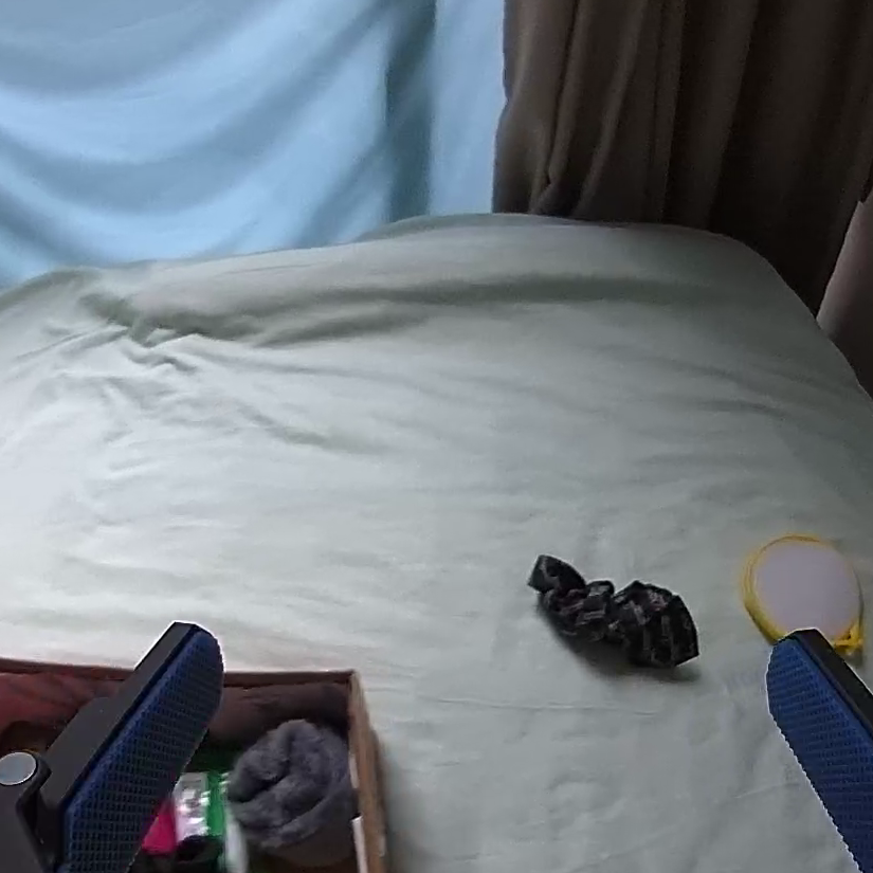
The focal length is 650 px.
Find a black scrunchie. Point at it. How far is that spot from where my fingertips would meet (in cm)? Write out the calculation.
Where the fingertips would meet: pixel (496, 627), depth ≈ 13.1 cm
Black scrunchie: pixel (647, 622), depth ≈ 44.3 cm
Forward = object depth - fingertip depth = 44.3 - 13.1 = 31.2 cm
Right of the fingertips ≈ 10.6 cm
Down from the fingertips ≈ 8.2 cm
Total distance = √(forward² + right² + down²) = √(31.2² + 10.6² + 8.2²) = 34.0 cm
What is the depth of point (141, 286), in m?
0.689
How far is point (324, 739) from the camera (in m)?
0.348
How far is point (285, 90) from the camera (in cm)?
76.6
